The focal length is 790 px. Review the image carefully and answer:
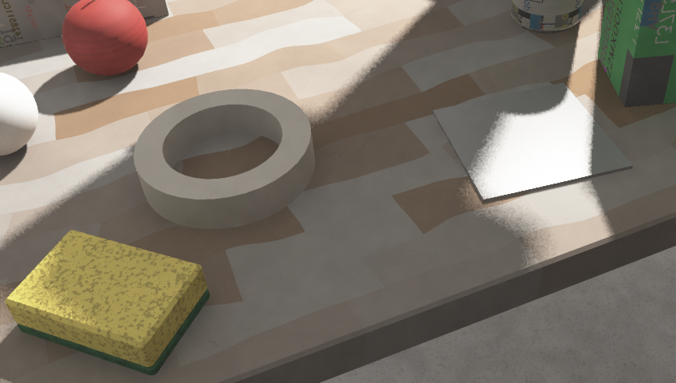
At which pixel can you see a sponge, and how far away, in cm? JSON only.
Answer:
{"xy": [110, 301], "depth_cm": 39.7}

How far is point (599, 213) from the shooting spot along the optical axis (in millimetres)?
450

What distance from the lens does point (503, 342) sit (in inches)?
45.89

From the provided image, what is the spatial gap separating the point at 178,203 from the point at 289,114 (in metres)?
0.097

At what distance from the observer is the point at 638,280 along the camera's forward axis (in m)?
1.232

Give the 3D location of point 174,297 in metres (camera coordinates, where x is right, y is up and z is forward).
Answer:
(-0.083, -0.053, 0.396)

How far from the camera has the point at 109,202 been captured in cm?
49.5

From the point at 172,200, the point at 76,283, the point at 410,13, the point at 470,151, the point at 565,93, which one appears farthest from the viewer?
the point at 410,13

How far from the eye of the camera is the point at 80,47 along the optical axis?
0.572 m

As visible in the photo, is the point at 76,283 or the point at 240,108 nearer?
the point at 76,283

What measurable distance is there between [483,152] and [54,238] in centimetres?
26.9

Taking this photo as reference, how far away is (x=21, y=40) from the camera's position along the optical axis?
0.655 m

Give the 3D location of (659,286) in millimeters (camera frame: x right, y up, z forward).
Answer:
(500, -147, 1220)

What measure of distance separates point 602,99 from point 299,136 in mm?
209

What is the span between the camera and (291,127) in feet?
1.631

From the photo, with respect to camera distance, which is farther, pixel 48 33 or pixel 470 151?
pixel 48 33

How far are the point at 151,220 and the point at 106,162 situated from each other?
0.073 meters

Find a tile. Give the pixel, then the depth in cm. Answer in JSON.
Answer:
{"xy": [528, 141], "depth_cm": 50.0}

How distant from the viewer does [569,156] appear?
1.594 ft
